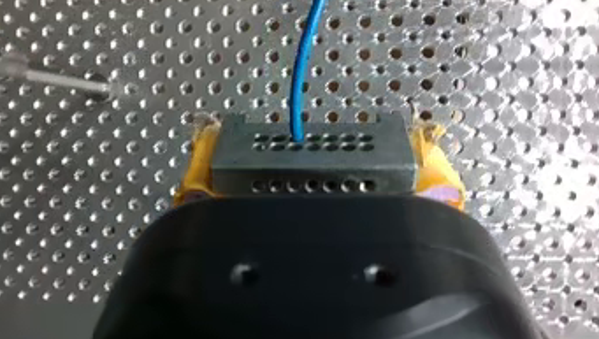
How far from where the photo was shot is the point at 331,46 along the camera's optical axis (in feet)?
1.134

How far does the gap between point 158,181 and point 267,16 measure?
0.444 ft

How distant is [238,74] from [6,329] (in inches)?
10.22

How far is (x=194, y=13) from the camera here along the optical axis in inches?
14.02

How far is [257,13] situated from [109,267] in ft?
0.680

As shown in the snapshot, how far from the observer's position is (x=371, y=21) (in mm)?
342

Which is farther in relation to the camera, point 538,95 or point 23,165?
point 23,165

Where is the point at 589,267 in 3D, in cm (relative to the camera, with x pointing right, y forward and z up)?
(18.3, 33.3, -6.2)

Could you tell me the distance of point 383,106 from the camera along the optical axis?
34.3 cm

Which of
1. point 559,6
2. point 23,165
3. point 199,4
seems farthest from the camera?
point 23,165

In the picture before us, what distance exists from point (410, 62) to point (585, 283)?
179 millimetres

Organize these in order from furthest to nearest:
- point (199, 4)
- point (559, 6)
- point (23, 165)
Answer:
point (23, 165)
point (199, 4)
point (559, 6)

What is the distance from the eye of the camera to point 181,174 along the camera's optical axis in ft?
1.200

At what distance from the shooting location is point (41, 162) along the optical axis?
380 mm

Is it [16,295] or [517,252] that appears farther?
[16,295]

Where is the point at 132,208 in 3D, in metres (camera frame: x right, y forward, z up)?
(-0.118, 0.372, -0.027)

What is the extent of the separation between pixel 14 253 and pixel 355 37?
0.291 m

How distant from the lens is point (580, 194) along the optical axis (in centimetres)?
33.1

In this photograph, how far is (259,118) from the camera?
0.356m

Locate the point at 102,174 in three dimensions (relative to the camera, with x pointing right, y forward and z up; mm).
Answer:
(-139, 373, -4)

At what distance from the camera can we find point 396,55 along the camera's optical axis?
343mm

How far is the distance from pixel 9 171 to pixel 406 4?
303 millimetres

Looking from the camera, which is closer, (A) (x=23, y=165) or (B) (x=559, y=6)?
(B) (x=559, y=6)
